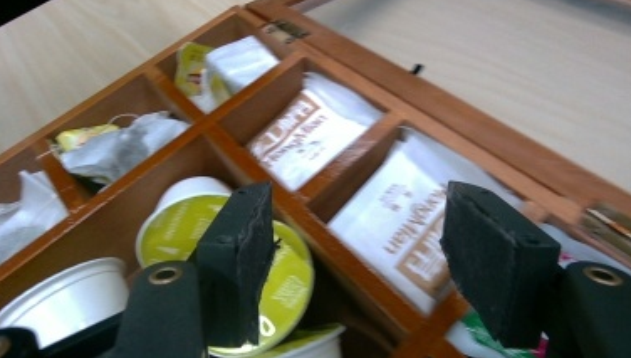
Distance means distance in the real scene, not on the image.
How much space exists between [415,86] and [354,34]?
11.7 centimetres

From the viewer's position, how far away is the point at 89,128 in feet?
0.632

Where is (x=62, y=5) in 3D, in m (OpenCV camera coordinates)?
(-0.241, -0.165, 0.355)

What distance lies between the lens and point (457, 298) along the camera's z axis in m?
0.112

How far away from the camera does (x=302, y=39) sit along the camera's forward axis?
0.628ft

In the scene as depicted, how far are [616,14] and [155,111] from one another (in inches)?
11.60

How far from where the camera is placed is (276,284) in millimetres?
131

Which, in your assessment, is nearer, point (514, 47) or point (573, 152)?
point (573, 152)

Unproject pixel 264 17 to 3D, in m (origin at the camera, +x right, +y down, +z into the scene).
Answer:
(-0.029, -0.092, 0.209)

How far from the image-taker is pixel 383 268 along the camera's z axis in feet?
0.427

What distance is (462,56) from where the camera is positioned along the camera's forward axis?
233 millimetres

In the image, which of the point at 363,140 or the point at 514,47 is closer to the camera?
the point at 363,140

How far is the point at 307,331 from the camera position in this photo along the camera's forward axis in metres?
0.126

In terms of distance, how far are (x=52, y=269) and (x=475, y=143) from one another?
0.180 meters

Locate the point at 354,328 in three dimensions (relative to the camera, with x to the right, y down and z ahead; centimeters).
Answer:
(1.4, 5.4, 13.0)

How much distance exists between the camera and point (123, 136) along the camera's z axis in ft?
0.565

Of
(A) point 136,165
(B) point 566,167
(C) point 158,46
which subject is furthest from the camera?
(C) point 158,46

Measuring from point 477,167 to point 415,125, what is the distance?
3.0cm

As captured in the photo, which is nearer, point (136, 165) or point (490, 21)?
point (136, 165)

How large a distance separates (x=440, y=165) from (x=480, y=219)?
2.81 inches

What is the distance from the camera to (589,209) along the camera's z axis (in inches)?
4.63

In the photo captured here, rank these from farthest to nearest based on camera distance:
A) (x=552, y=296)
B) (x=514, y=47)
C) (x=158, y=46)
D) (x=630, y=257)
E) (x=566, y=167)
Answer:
(x=158, y=46), (x=514, y=47), (x=566, y=167), (x=630, y=257), (x=552, y=296)

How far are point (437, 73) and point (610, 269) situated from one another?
0.612 ft
